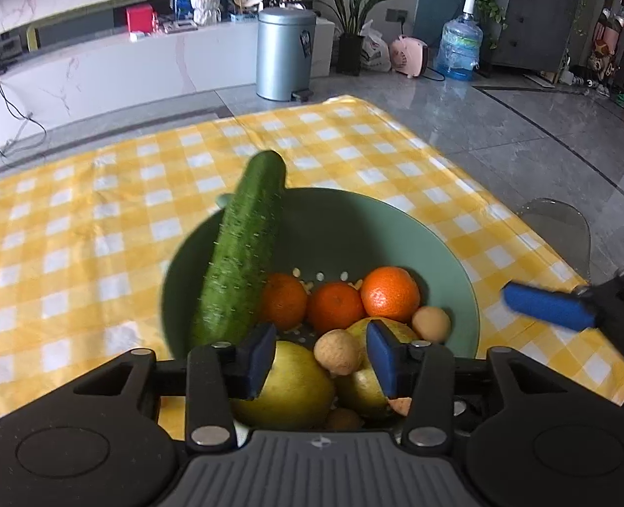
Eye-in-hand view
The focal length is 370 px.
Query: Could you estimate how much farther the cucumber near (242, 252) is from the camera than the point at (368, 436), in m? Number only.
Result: 0.159
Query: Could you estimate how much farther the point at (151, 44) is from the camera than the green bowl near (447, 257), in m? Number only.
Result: 1.037
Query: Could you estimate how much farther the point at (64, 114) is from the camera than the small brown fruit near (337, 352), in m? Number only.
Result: 1.071
